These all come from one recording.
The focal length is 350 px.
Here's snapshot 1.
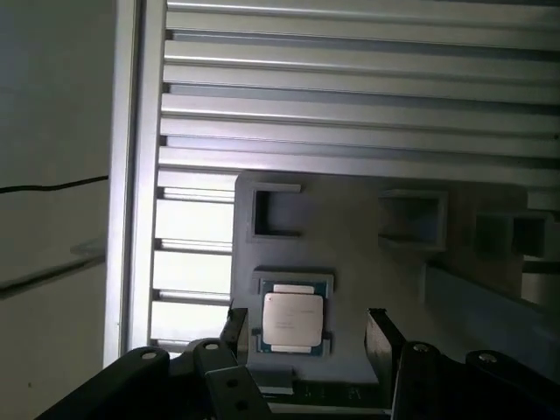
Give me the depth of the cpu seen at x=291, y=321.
about 245 mm
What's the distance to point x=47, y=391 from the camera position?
about 1159 mm
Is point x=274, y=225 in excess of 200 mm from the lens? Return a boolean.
true
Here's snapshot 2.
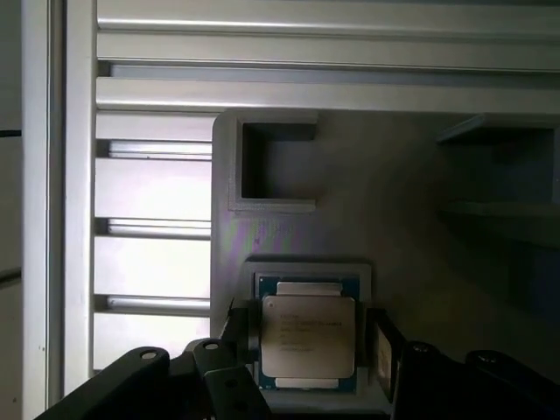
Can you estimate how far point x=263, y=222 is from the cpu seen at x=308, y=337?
about 57 mm
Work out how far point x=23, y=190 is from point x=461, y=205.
about 209 mm
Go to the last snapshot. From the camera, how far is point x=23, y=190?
about 173 mm
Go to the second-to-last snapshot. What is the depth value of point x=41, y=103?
about 1111 mm
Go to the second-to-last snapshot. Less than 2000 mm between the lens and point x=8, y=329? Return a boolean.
true
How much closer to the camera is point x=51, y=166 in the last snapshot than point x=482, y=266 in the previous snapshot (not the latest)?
84 mm
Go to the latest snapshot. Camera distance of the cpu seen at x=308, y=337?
about 158 mm
